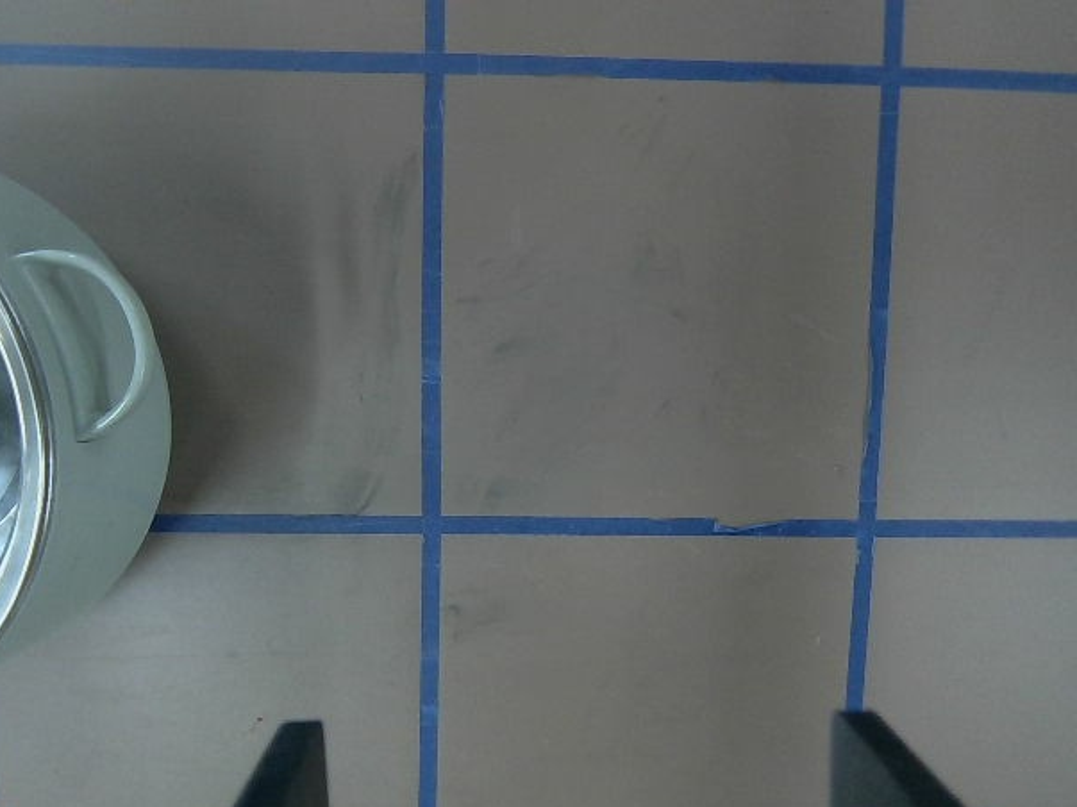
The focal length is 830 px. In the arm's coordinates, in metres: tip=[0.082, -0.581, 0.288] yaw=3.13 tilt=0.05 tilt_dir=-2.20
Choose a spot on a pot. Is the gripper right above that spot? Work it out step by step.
Pot: pixel (50, 388)
Where the gripper would land: (518, 511)
Gap right in the picture: about -0.173 m
Gap up in the picture: about 0.069 m
Picture right, in the arm's axes = (cos(yaw), sin(yaw)) = (cos(3.13), sin(3.13)) = (-1.000, 0.012)
Picture up, in the arm's axes = (-sin(yaw), cos(yaw)) = (-0.012, -1.000)
Move = gap right * picture right + gap up * picture up = -0.173 * (-1.000, 0.012) + 0.069 * (-0.012, -1.000) = (0.172, -0.071) m
New position = tip + move = (0.082, -0.581) + (0.172, -0.071) = (0.254, -0.652) m
Length of the move = sqrt(0.172^2 + (-0.071)^2) = 0.186 m
Lined up (within 0.02 m)? 0.186 >= 0.02, so no
